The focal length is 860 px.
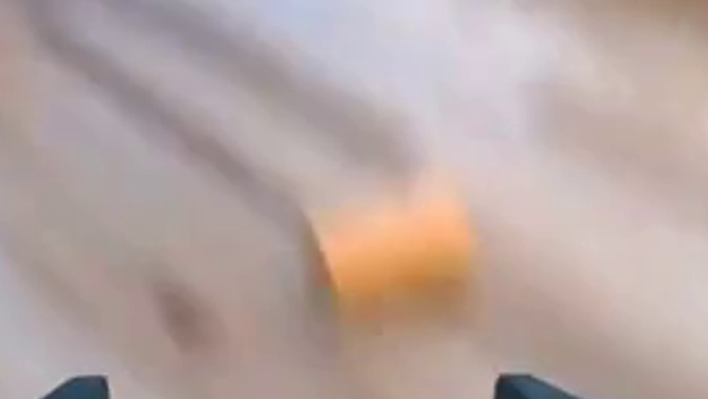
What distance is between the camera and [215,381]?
0.327 meters

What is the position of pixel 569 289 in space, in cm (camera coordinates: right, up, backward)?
(8.6, -3.7, -36.7)

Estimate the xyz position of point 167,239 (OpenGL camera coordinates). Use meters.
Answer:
(-0.082, -0.017, -0.370)

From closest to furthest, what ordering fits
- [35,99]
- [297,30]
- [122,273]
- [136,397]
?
[136,397] < [122,273] < [35,99] < [297,30]

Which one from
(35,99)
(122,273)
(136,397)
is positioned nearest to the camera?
(136,397)

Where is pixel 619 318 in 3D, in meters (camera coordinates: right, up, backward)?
(0.104, -0.048, -0.360)

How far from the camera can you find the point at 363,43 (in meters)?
0.461

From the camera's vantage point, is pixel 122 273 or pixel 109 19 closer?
pixel 122 273

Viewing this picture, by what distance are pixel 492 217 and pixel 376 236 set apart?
6.8cm

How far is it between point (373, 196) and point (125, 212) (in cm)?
11.2

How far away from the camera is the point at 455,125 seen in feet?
1.395

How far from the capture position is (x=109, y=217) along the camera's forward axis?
376 mm

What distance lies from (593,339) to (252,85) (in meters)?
0.202

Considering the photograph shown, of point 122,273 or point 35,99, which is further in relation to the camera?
point 35,99

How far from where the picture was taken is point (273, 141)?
0.412 meters

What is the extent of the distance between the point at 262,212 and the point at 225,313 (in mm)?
55

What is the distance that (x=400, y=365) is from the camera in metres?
0.338

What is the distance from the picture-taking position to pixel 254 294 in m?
0.354

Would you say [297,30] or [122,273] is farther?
[297,30]

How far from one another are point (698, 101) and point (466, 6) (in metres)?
0.126

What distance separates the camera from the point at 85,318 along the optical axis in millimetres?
341

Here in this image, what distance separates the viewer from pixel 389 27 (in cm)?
47.0

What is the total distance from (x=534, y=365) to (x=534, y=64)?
175mm
